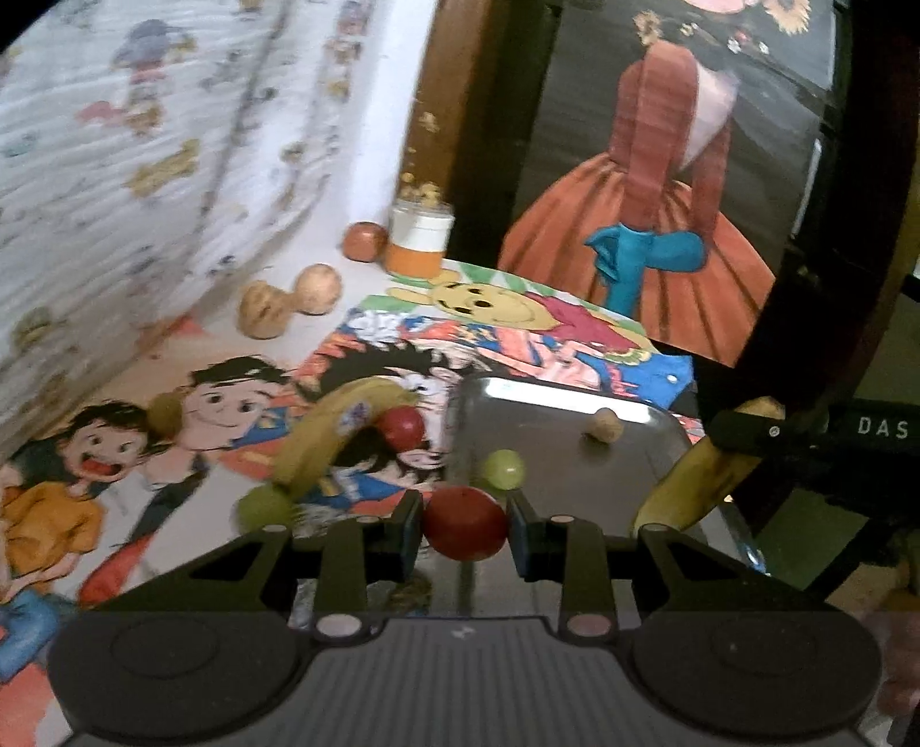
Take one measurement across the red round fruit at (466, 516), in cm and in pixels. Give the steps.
Actual size ≈ 2.6 cm
Endpoints: (466, 486), (466, 561)
Apparent size = 561 − 486 = 75 px
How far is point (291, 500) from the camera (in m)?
0.199
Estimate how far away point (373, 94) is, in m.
0.520
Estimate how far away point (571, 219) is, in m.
0.774
